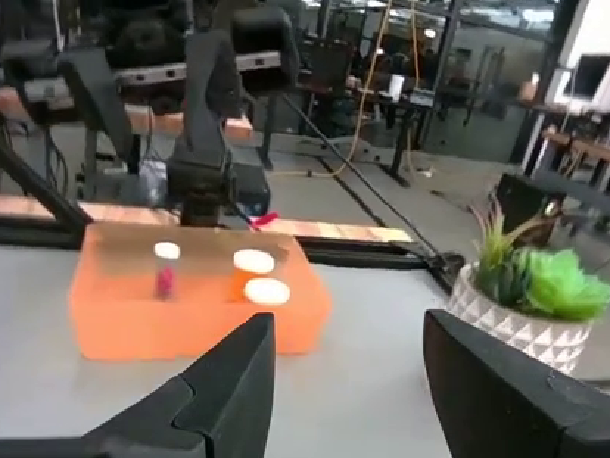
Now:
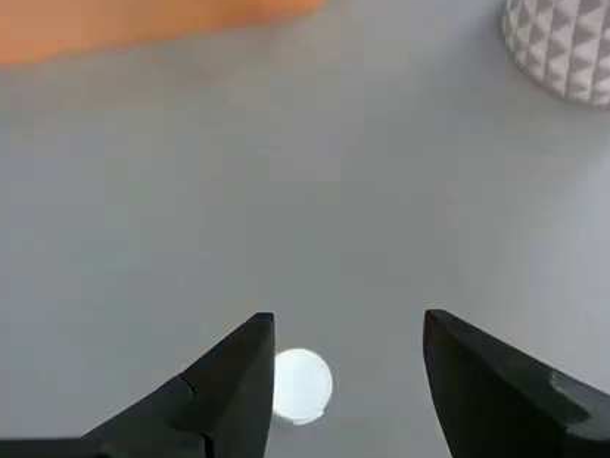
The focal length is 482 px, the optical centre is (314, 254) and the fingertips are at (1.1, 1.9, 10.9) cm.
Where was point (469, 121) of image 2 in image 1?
[414, 420]
